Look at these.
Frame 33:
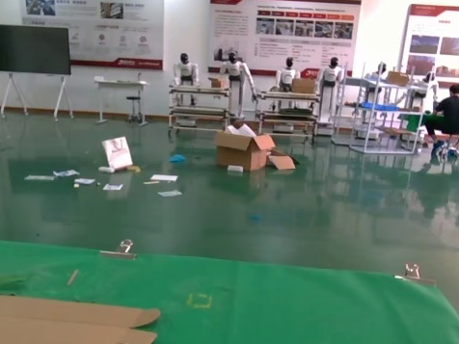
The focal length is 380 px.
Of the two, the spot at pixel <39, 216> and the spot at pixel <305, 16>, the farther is the spot at pixel <305, 16>.
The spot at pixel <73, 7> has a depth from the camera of 729 centimetres.
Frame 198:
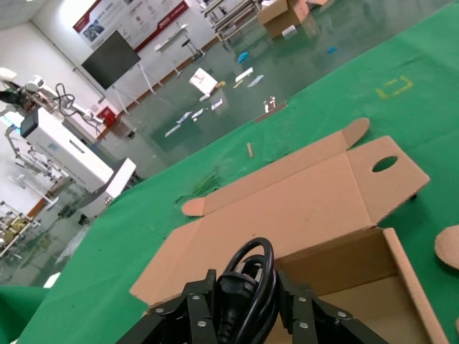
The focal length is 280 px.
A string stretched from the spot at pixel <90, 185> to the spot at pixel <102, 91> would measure 582 centimetres.
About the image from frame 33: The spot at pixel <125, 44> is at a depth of 732 centimetres.
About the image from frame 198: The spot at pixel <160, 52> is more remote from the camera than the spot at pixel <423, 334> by 689 centimetres.
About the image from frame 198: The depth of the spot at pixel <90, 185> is 290 centimetres.
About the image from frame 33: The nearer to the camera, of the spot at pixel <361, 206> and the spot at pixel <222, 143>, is the spot at pixel <361, 206>.
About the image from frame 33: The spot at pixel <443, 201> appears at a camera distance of 393 centimetres.
